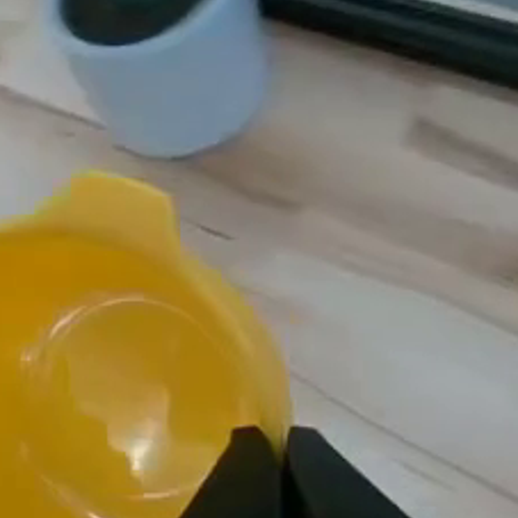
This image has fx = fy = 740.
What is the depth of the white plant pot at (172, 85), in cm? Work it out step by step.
True size ≈ 9.0 cm
Edges: (75, 75), (258, 19)
Size in pixels = sqrt((258 - 75)^2 + (75 - 19)^2) = 191 px
Distance from the camera = focal length * true size / size in pixels = 740 * 9.0 / 191 = 34.9 cm
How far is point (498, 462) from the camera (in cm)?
28.3
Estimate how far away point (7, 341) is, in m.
0.144
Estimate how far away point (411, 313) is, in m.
0.316
